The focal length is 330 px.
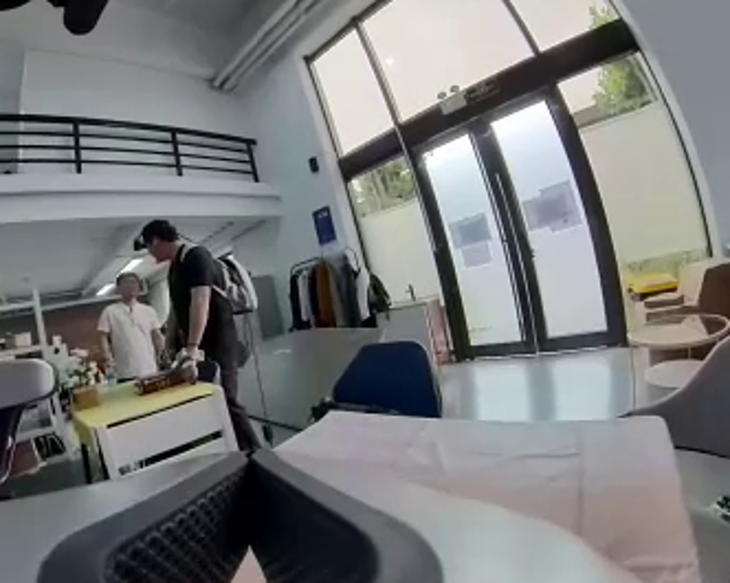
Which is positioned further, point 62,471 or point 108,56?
point 108,56

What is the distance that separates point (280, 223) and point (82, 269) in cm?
373.1

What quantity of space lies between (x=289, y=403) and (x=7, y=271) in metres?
4.983

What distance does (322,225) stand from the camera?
426.9 cm

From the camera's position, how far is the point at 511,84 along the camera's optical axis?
10.187 feet

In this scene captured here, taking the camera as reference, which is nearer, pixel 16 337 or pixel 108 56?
pixel 16 337

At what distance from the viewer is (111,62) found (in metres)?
3.070

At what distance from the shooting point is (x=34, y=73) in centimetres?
224.8

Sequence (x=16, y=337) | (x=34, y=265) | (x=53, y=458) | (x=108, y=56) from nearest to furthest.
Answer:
(x=16, y=337), (x=53, y=458), (x=108, y=56), (x=34, y=265)

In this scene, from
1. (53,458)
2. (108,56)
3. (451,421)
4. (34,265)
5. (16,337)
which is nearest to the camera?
(451,421)

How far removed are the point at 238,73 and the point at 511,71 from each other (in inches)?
147.21

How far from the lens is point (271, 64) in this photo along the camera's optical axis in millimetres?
4339

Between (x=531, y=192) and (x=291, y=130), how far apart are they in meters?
3.105

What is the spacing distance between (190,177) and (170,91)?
169.6 centimetres

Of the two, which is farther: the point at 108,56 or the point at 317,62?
the point at 317,62

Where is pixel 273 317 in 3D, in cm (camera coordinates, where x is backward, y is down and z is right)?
(-475.4, 39.3, -131.8)

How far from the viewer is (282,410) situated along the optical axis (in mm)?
3201

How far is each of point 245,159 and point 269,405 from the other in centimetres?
355.4

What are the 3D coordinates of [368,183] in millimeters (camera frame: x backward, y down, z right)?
(-4216, -1361, 78)

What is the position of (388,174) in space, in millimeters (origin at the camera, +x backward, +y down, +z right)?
(-4061, -1410, 320)

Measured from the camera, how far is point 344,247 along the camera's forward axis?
4.038 meters

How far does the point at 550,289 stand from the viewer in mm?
3343

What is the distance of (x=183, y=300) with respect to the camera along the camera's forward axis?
178.2 centimetres
